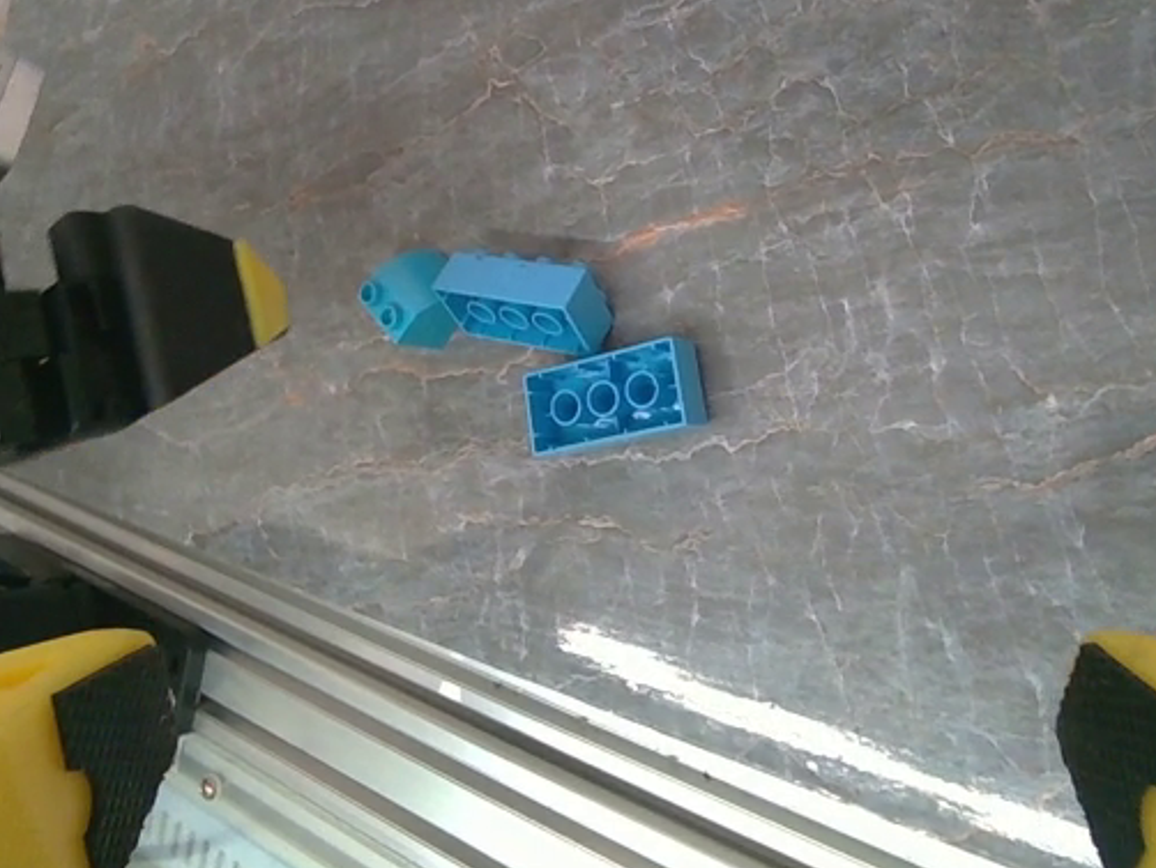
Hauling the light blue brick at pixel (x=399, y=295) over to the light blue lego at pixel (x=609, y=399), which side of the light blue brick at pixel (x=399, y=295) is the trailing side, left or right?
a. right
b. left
b
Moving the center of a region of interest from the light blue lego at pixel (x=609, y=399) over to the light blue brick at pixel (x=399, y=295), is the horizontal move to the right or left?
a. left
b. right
a
